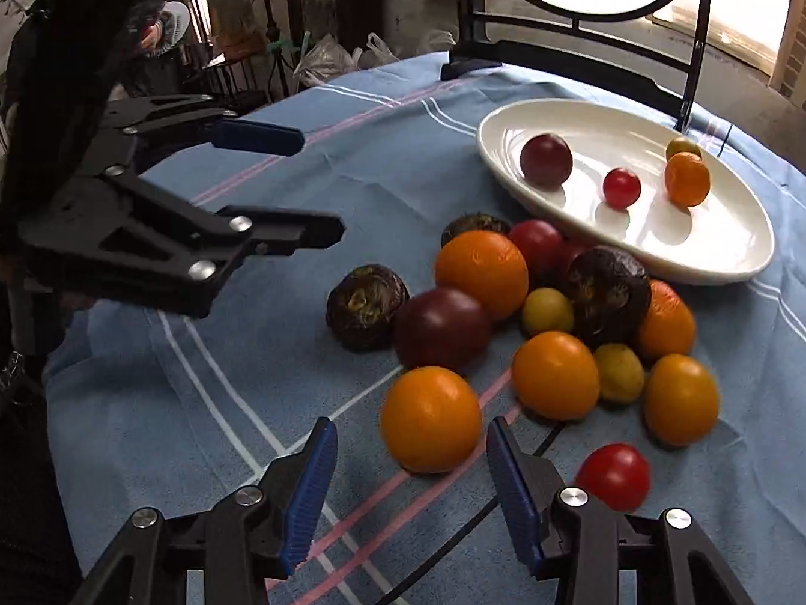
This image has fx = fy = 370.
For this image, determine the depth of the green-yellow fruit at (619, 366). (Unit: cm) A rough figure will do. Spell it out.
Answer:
Fourteen centimetres
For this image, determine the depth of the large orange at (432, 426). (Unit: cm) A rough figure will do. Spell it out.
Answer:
Twelve centimetres
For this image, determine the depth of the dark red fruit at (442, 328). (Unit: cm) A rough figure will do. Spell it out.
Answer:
Fourteen centimetres
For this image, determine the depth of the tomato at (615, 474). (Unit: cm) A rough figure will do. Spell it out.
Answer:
Eleven centimetres
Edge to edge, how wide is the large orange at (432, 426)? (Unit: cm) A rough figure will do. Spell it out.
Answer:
Four centimetres
